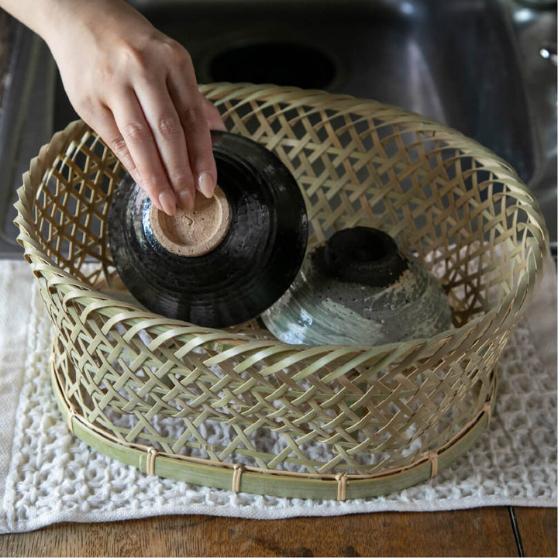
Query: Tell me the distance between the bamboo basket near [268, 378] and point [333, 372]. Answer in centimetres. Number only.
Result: 12.5
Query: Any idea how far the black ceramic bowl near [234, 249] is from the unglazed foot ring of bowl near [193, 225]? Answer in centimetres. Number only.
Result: 3.1
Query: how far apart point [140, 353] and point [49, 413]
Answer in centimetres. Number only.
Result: 13.1
